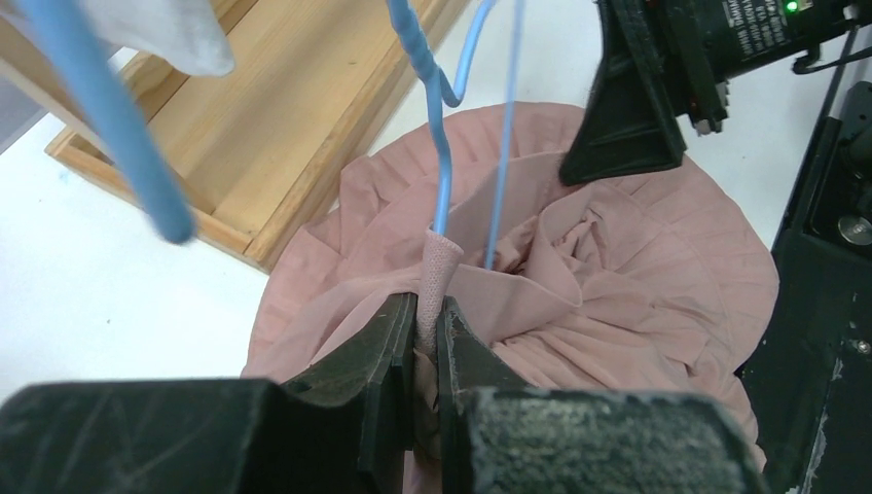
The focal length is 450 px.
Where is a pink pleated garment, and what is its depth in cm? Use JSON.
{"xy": [622, 303], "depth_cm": 31.2}
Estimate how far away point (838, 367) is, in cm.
35.4
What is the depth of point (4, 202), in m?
0.43
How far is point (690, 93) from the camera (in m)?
0.25
